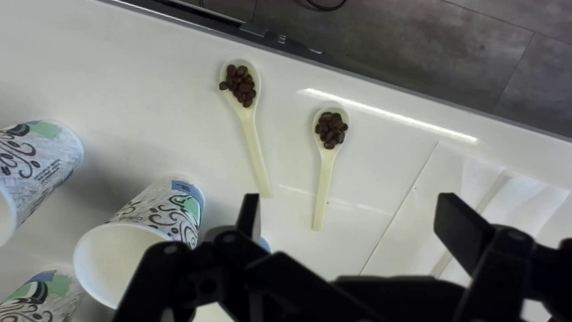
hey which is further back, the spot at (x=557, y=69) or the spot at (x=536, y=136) The spot at (x=557, y=69)
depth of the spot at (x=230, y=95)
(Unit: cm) Approximately 30.7 centimeters
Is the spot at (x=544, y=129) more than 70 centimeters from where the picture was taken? Yes
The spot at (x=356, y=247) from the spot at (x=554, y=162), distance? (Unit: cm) Approximately 22.6 centimeters
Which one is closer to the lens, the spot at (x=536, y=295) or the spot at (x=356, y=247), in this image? The spot at (x=536, y=295)
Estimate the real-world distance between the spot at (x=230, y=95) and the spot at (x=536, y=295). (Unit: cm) Approximately 26.2 centimeters
